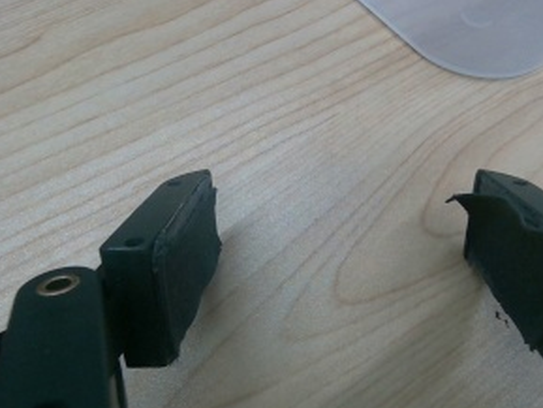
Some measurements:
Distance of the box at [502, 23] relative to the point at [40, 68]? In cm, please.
Looks like 15.9 centimetres.
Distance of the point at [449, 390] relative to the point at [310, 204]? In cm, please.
Looks like 5.8 centimetres.
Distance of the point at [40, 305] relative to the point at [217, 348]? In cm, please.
Looks like 4.5 centimetres.
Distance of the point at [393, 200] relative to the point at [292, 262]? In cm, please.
Looks like 3.4 centimetres.
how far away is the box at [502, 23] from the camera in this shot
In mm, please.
Close to 138 millimetres.
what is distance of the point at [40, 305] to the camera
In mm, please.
Close to 66 millimetres.
